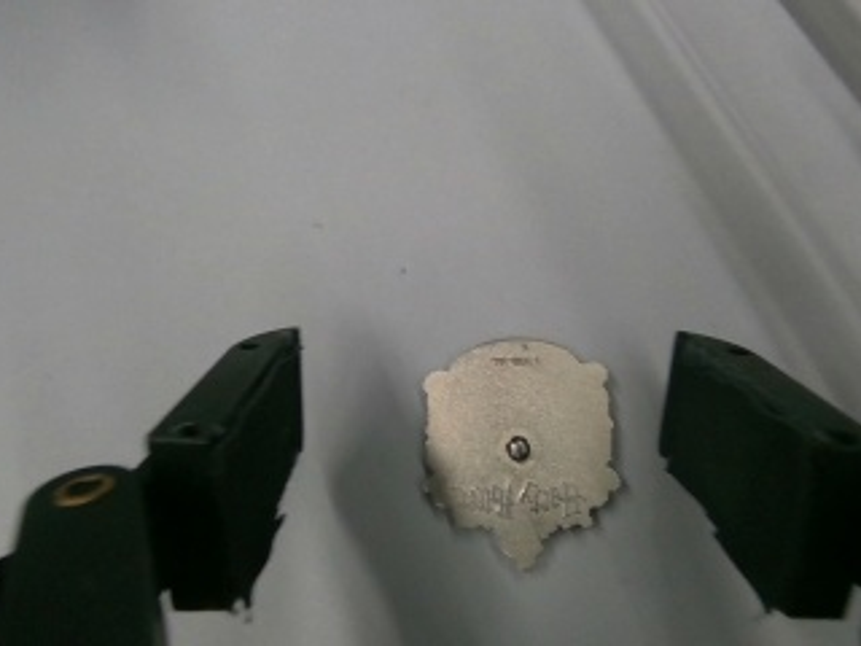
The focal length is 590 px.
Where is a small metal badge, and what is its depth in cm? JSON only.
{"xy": [523, 423], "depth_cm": 11.0}
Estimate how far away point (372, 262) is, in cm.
12.4
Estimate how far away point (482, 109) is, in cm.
13.1
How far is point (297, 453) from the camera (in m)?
0.10
